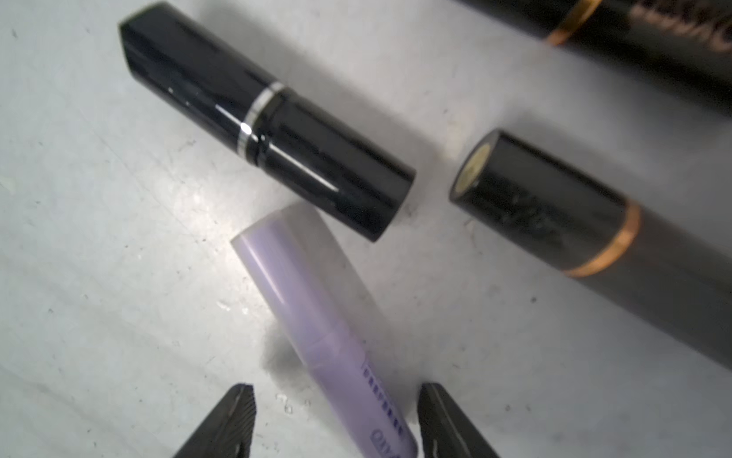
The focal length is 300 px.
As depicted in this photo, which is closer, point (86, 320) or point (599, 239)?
point (599, 239)

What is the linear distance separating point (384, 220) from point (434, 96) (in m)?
0.034

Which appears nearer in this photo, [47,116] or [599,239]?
[599,239]

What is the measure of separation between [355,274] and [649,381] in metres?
0.087

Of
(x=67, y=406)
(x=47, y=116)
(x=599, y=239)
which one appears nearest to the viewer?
(x=599, y=239)

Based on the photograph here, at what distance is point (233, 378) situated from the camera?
10.4 centimetres

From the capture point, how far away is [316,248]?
0.297 feet

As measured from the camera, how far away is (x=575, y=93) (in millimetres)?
77

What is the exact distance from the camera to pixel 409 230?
0.087 meters

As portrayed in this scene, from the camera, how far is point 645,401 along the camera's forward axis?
0.094 metres

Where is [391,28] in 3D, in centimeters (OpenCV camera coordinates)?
(0.6, -4.7, 7.6)

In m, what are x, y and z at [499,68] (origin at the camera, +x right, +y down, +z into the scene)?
(0.032, -0.037, 0.077)

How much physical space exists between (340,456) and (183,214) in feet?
0.320

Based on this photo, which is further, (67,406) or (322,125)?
(67,406)

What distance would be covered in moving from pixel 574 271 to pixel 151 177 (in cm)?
12.0

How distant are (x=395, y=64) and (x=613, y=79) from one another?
51 millimetres

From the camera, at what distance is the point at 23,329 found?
107 mm

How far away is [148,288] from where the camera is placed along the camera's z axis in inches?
3.87

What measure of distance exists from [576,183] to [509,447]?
0.268 feet

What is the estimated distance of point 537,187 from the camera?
66mm

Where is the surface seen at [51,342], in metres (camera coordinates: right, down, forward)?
(-0.129, 0.044, 0.108)

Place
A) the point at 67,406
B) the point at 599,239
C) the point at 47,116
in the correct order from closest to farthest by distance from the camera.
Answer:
the point at 599,239, the point at 47,116, the point at 67,406

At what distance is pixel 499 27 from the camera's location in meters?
0.075
